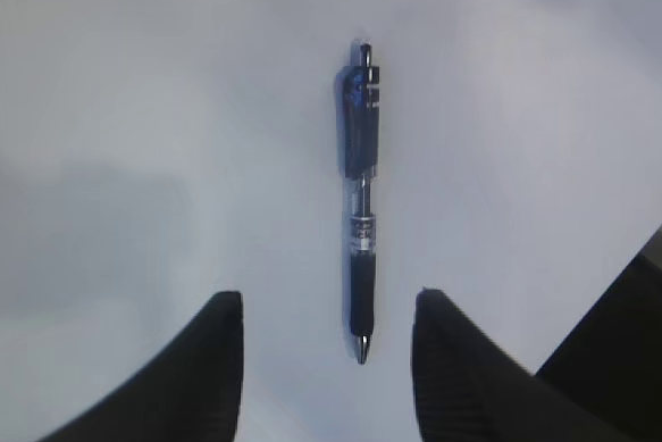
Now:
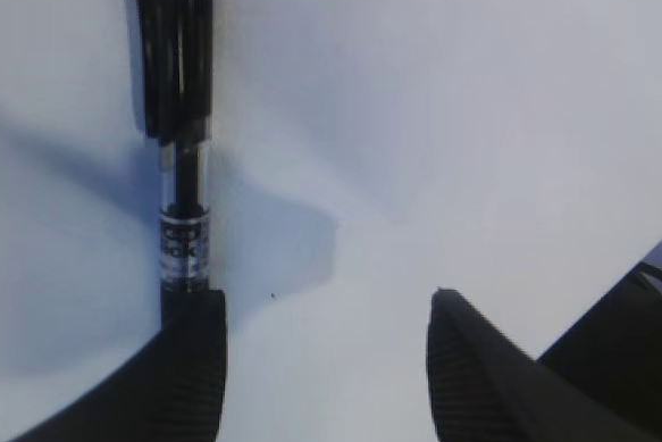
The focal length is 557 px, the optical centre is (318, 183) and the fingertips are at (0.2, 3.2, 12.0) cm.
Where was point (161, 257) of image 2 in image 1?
[352, 239]
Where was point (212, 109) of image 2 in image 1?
[378, 161]
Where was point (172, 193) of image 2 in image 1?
[357, 205]
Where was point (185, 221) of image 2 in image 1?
[365, 218]
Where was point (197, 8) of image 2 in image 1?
[372, 114]
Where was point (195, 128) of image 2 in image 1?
[369, 171]
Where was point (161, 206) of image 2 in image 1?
[352, 212]
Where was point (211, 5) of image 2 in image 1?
[378, 112]
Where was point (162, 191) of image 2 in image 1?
[352, 204]
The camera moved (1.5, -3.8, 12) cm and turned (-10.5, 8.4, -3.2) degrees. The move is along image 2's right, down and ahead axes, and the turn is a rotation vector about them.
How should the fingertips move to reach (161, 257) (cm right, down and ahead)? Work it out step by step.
Match in image 1: (352, 239)
Lens distortion: small
Corrected for the turn = (352, 239) rotated by (10.5, -8.4, 3.2) degrees = (270, 136)
Parallax in y = 136 − 257 = -121 px
Pixels from centre = 136 − 183 = -47 px
Depth = (focal length × move down − pixels from centre × move ahead) / parallax = (557 × (-3.8) − (-47) × 12) / (-121) = (-2116.6 − (-564)) / (-121) = -1552.6 / (-121) = 12.8 cm
Right of the camera = (x − centre x) × depth / focal length = (161 − 318) × 12.8 / 557 = -3.6 cm
Down from the camera = (y − centre y) × depth / focal length = (257 − 183) × 12.8 / 557 = 1.7 cm
Offset = (right, down, depth) − fingertips = (-3.6, 1.7, 12.8) − (0.2, 3.2, 12.0) = (-3.8, -1.5, 0.8) cm
Between the fingers? maybe
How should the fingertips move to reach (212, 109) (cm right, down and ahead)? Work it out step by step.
Match in image 1: (378, 161)
Lens distortion: small
Corrected for the turn = (378, 161) rotated by (10.5, -8.4, 3.2) degrees = (300, 58)
Parallax in x = 300 − 212 = 88 px
Pixels from centre = 300 − 318 = -18 px
Depth = (focal length × move right − pixels from centre × move ahead) / parallax = (557 × 1.5 − (-18) × 12) / 88 = (835.5 − (-216)) / 88 = 1051.5 / 88 = 11.9 cm
Right of the camera = (x − centre x) × depth / focal length = (212 − 318) × 11.9 / 557 = -2.3 cm
Down from the camera = (y − centre y) × depth / focal length = (109 − 183) × 11.9 / 557 = -1.6 cm
Offset = (right, down, depth) − fingertips = (-2.3, -1.6, 11.9) − (0.2, 3.2, 12.0) = (-2.5, -4.8, -0.1) cm
Between the fingers? no
